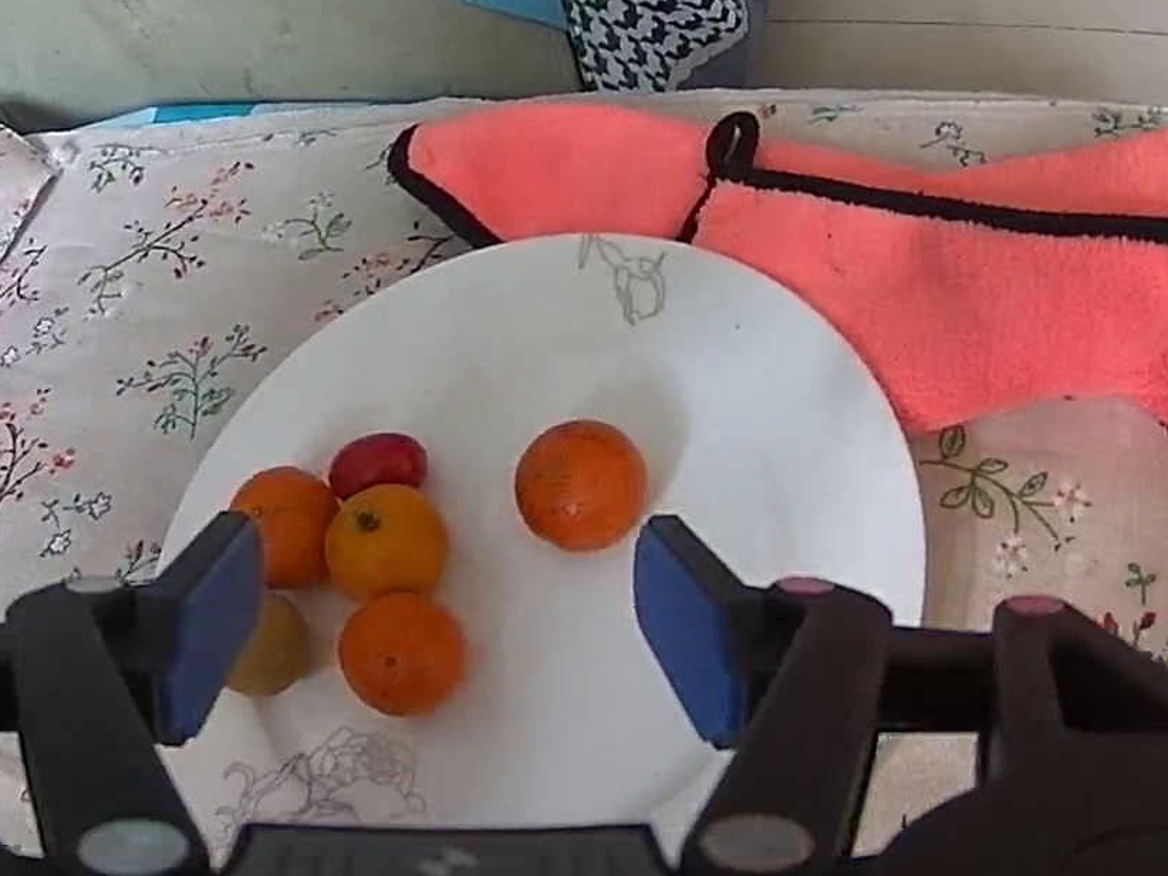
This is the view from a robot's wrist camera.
The physical width of the orange at column 398, row 644 comes out to 1.1 in.
The distance of the white plate at column 760, row 425 from the red fruit at column 382, row 458 is about 3.8 in.
Of the red fruit at column 382, row 458 and the orange at column 398, row 644, the one nearer the lens is the orange.
